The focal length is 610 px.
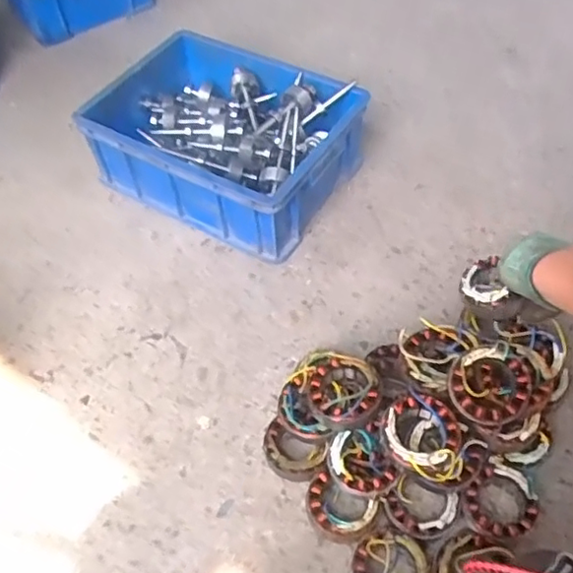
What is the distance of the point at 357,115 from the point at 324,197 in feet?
0.486

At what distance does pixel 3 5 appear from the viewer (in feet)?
4.741

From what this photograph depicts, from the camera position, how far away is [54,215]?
106.9 cm

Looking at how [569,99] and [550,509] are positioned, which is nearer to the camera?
[550,509]

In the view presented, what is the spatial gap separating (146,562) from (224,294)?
392 mm

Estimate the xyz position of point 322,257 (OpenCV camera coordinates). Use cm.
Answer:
(5.7, -4.6, 97.9)

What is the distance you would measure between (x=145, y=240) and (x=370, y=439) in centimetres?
52.1

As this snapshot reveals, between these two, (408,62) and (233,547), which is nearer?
(233,547)

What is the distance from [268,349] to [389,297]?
201mm

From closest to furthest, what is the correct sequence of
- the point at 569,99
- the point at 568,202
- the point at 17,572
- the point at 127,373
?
the point at 17,572 < the point at 127,373 < the point at 568,202 < the point at 569,99

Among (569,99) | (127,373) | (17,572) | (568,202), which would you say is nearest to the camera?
(17,572)

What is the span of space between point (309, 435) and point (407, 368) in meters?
0.141

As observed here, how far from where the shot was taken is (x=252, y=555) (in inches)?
28.24

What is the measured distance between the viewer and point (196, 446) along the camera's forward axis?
2.621 feet

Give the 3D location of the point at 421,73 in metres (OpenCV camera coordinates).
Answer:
(0.279, -0.439, 1.263)

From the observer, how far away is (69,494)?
30.47 inches

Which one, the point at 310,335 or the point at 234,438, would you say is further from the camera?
the point at 310,335

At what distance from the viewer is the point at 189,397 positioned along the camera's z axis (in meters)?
0.845

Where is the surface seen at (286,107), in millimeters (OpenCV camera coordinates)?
(1, -291, 999)

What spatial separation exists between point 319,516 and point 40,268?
1.961 ft

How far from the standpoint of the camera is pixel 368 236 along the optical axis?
3.330 feet

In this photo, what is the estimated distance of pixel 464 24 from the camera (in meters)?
1.378

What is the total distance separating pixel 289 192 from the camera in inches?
36.00
